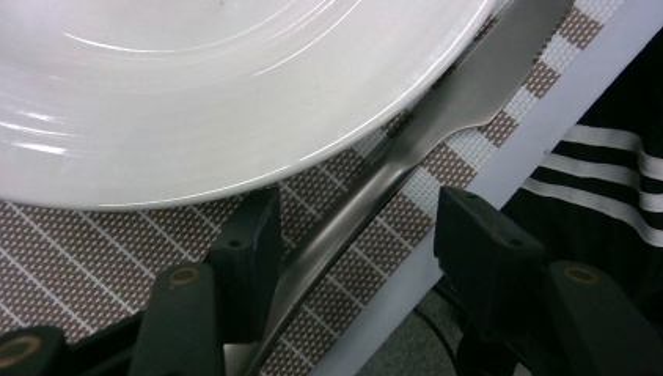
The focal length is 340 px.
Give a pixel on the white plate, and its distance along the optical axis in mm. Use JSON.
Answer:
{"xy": [201, 87], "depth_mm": 97}

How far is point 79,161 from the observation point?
0.080 meters

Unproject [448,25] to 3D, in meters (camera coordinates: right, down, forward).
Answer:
(0.030, -0.041, 0.086)

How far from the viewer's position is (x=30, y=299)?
0.108 m

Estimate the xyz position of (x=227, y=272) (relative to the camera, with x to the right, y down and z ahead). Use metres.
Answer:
(-0.021, 0.017, 0.067)

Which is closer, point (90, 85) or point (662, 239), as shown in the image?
point (90, 85)

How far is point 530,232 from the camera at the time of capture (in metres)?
0.218

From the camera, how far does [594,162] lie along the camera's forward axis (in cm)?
19.1

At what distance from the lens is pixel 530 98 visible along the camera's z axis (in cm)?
11.9

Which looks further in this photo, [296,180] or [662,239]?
[662,239]

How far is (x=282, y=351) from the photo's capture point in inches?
4.42

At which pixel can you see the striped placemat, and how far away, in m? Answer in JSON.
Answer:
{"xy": [93, 258], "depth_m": 0.110}

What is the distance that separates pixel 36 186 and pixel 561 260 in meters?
0.253

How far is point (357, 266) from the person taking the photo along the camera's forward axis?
11.5 cm

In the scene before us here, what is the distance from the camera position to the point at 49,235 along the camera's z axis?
4.30 inches

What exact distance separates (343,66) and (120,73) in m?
0.065

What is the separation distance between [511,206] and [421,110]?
5.61 inches

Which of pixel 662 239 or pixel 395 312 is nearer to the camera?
pixel 395 312

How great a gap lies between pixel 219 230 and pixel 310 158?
49 mm
